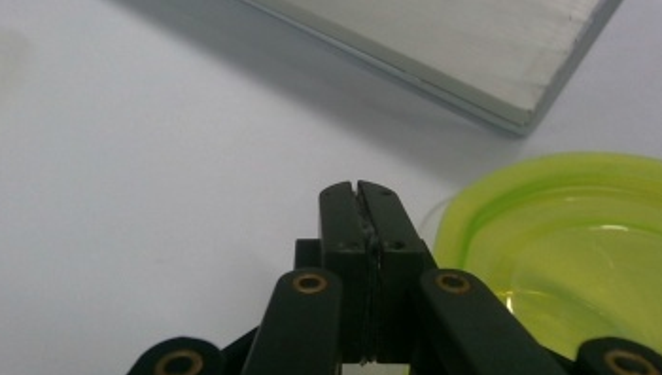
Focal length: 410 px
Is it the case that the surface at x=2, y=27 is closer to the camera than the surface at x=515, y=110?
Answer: No
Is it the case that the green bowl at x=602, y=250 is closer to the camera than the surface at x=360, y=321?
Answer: No
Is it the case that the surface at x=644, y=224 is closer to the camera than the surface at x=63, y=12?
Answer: Yes
